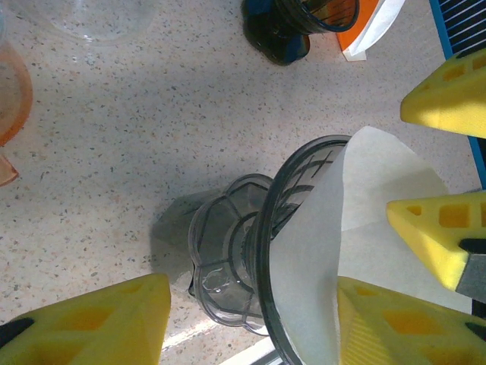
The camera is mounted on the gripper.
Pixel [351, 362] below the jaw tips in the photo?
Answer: Yes.
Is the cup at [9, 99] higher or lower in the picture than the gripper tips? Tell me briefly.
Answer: In the picture, the cup at [9, 99] appears higher than the gripper tips.
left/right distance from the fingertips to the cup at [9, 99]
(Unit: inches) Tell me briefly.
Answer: Roughly 6.7 inches to the left for the cup at [9, 99].
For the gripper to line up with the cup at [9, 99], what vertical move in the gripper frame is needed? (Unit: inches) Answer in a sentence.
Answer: That's 1.2 inches up, gripper frame.
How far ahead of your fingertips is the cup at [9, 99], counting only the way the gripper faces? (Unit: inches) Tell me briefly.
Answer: About 5.6 inches.
